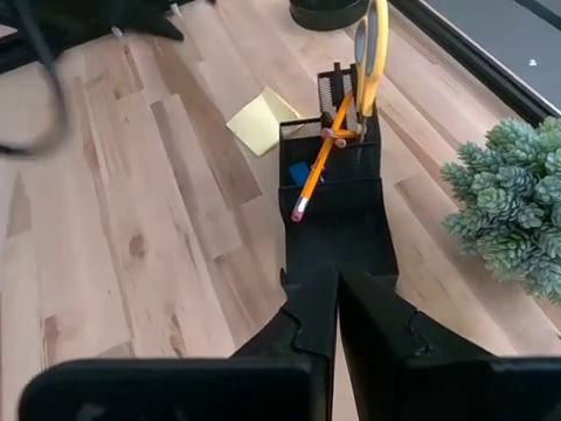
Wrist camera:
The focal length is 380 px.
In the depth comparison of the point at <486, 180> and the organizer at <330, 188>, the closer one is the point at <486, 180>.
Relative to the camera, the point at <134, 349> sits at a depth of 37 centimetres.
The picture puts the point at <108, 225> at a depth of 45 centimetres.
